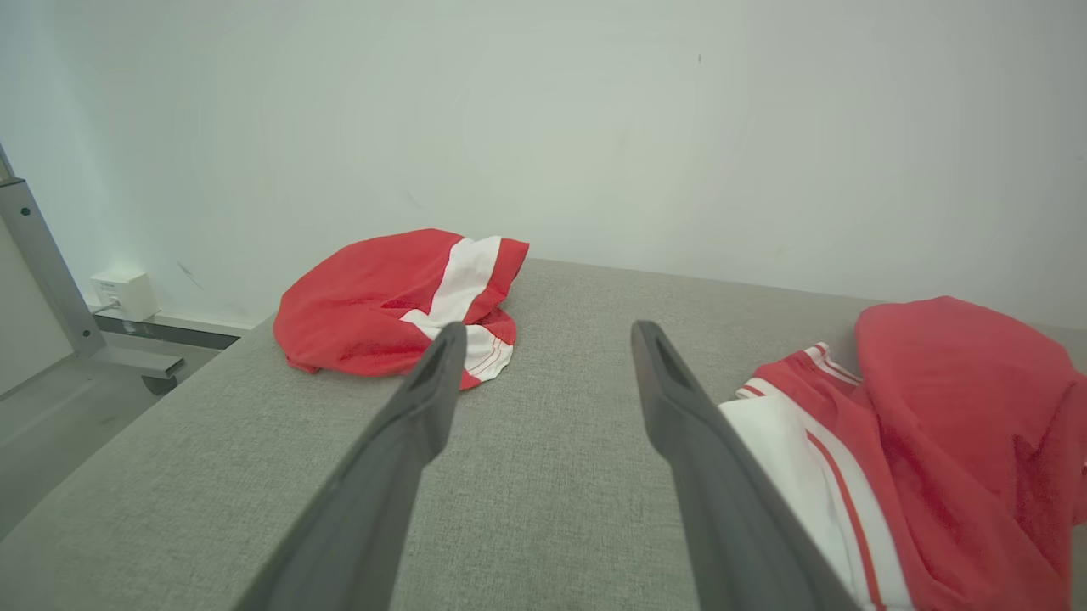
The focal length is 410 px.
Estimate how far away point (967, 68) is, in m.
0.50
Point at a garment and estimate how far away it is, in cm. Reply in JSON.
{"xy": [950, 408], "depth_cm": 24.7}
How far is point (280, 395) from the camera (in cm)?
28.3
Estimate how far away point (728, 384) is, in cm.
30.0
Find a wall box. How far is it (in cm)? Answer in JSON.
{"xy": [123, 294], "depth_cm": 78.0}
